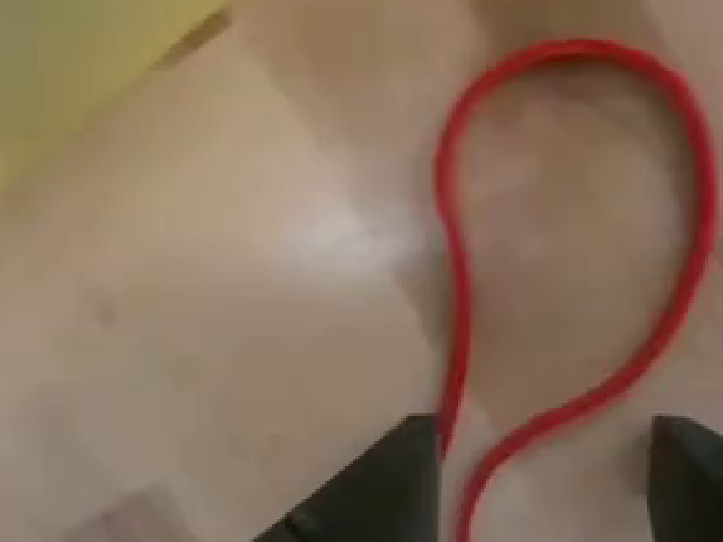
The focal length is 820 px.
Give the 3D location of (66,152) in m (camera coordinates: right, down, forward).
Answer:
(-0.029, -0.012, 0.089)

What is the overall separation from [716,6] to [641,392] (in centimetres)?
3.8

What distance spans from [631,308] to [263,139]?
4.0 centimetres

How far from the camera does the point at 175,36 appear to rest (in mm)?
85

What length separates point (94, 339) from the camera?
9.0 cm

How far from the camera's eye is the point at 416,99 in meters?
0.080

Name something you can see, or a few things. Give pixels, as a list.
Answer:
- red band [694, 268]

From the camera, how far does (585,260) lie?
0.079 meters

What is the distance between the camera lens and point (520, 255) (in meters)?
0.081

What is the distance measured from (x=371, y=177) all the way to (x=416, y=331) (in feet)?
0.053

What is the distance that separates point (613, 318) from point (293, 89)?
0.127ft

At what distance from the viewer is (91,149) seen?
0.290 ft

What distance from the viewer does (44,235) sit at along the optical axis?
91mm

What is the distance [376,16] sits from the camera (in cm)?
8.0

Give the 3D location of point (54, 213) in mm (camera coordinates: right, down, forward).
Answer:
(-31, -6, 90)
